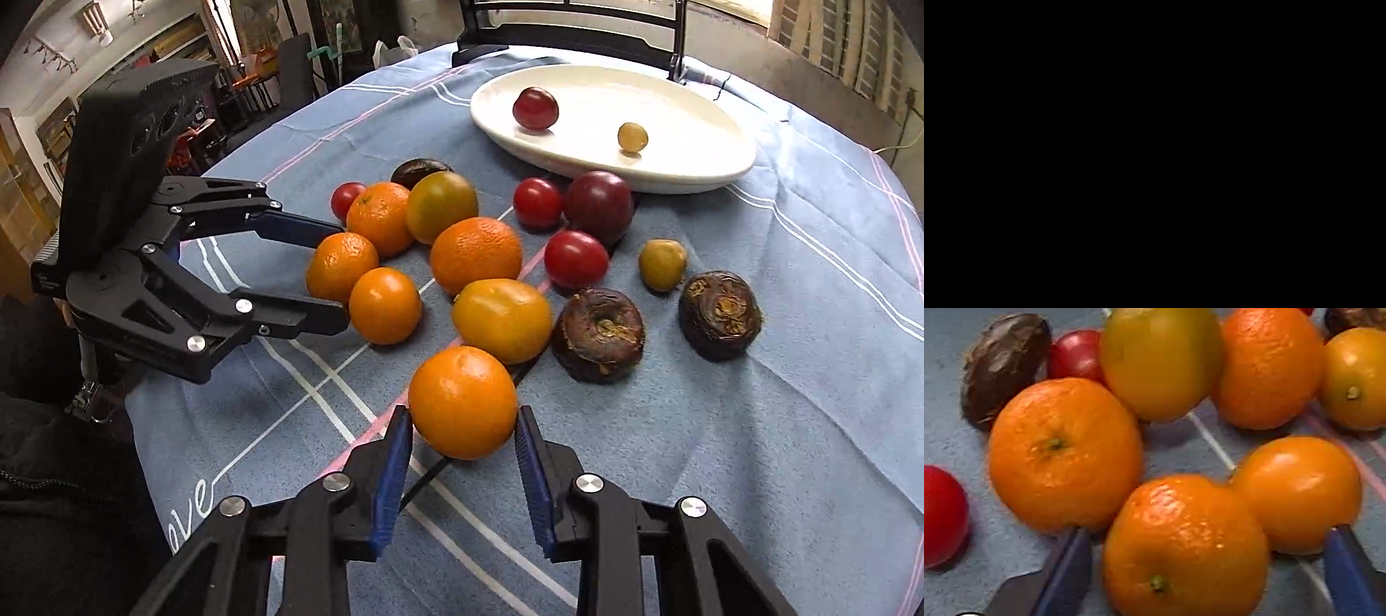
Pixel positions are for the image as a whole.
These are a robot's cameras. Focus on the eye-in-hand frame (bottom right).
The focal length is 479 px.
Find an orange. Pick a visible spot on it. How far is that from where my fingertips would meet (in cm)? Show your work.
Where the fingertips would meet: at (1204, 539), depth ≈ 13.1 cm
Orange: at (1186, 558), depth ≈ 10.4 cm
Forward = object depth − fingertip depth = 10.4 − 13.1 = -2.7 cm
Right of the fingertips ≈ -0.4 cm
Down from the fingertips ≈ -0.3 cm
Distance = √(forward² + right² + down²) = √((-2.7)² + (-0.4)² + (-0.3)²) = 2.7 cm
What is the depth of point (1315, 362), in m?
0.151
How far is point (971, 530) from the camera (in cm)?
13.3
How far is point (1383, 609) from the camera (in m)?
0.082
